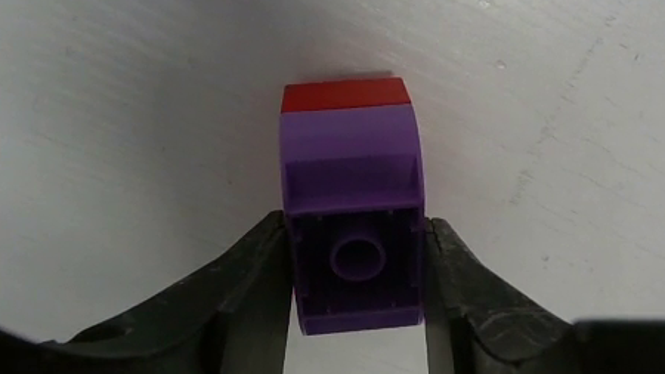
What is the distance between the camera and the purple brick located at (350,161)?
About 13.2 centimetres from the camera.

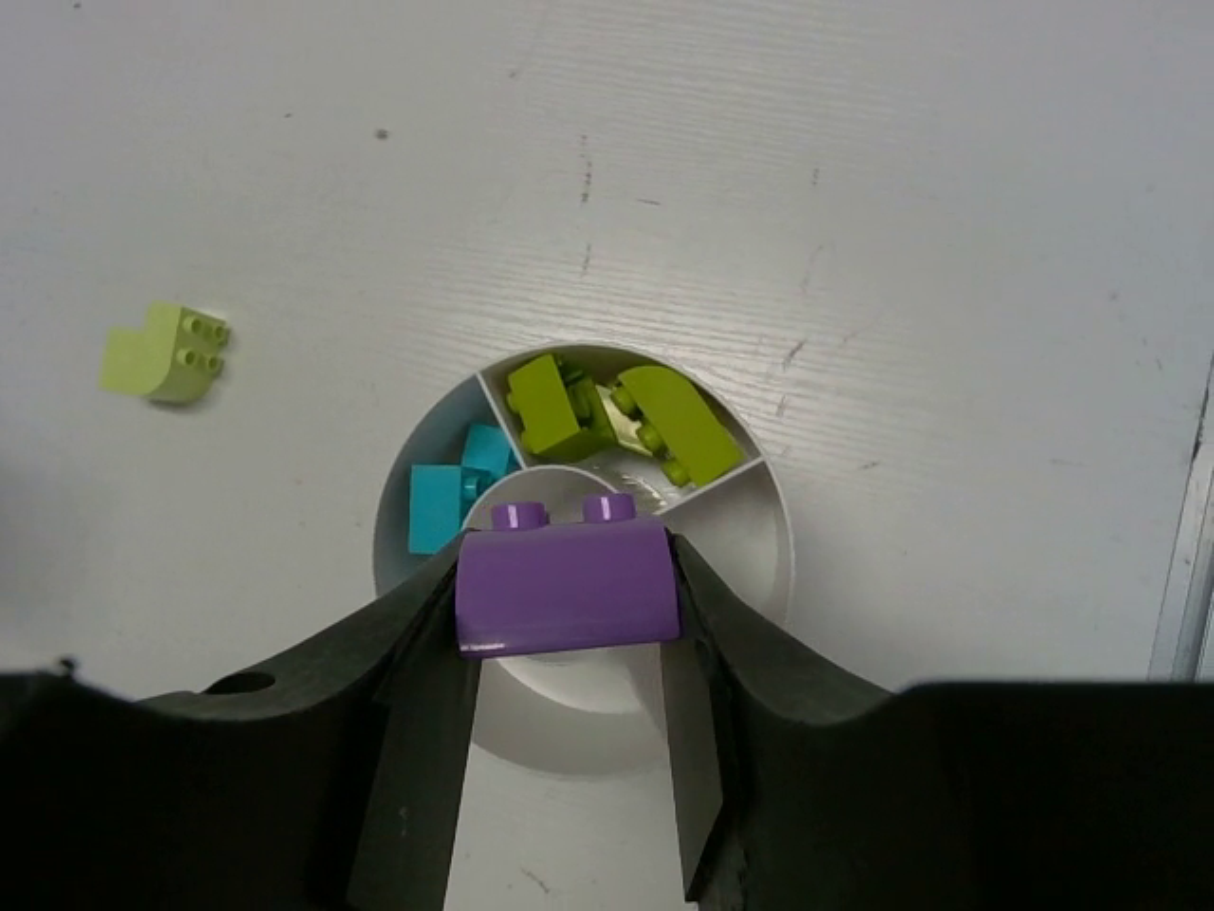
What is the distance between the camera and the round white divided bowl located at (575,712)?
About 31.4 centimetres from the camera.

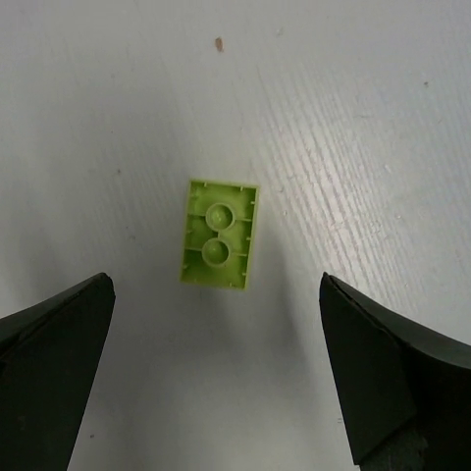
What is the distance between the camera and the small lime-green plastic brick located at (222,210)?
About 17.5 centimetres from the camera.

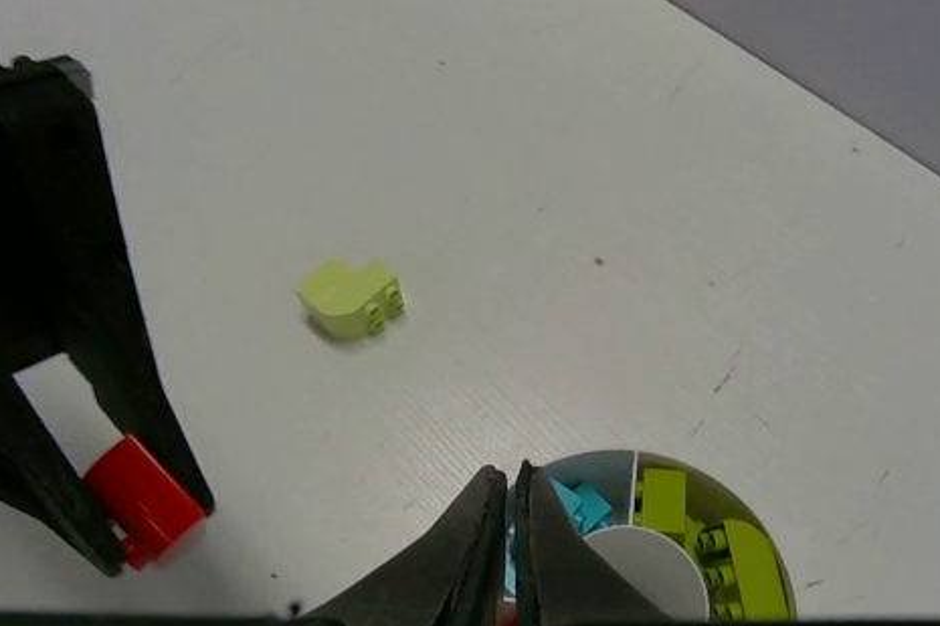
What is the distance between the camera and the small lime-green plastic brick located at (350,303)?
About 46.3 centimetres from the camera.

